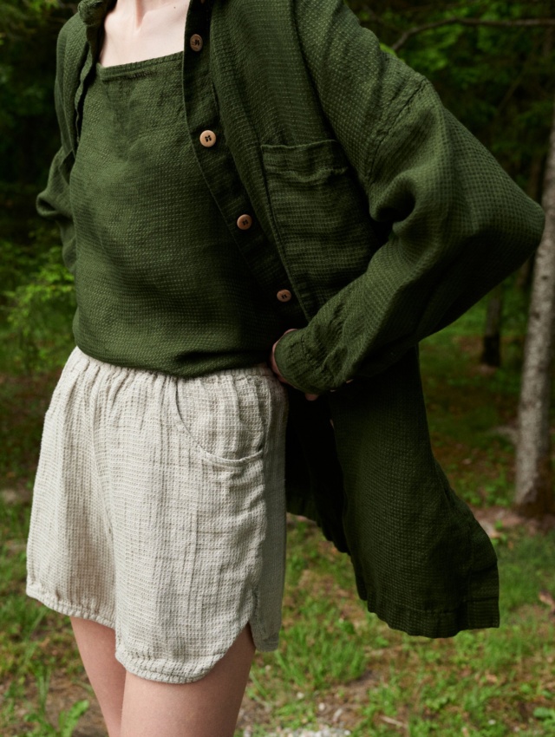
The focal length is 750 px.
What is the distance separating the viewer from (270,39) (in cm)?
128

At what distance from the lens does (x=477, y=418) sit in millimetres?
6840

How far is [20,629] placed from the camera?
3320 millimetres

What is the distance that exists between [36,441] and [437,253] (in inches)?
188

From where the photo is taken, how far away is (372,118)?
4.01ft

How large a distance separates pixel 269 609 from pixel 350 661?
6.11 feet

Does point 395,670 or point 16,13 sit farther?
point 16,13

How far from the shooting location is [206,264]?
4.56ft

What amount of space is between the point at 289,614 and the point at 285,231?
264cm

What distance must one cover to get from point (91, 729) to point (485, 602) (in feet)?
6.32

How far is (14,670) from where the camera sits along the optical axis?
3.06 meters

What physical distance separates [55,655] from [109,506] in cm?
206

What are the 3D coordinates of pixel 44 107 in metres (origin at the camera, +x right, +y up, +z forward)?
(-2.03, 2.28, 6.52)

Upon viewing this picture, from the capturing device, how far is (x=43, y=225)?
4590 mm

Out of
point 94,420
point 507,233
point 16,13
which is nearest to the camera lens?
point 507,233

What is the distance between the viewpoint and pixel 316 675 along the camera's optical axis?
307 cm

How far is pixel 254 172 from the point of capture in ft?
4.38

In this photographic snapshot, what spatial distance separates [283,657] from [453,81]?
18.1 ft

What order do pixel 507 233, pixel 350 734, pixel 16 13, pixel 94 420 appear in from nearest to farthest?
pixel 507 233 → pixel 94 420 → pixel 350 734 → pixel 16 13

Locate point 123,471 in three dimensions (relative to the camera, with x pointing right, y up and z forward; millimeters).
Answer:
(-293, -196, 1422)

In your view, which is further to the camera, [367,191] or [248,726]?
[248,726]

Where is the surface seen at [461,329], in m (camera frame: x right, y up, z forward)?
(2.84, 0.59, 11.50)

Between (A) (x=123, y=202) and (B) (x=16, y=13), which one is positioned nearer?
(A) (x=123, y=202)
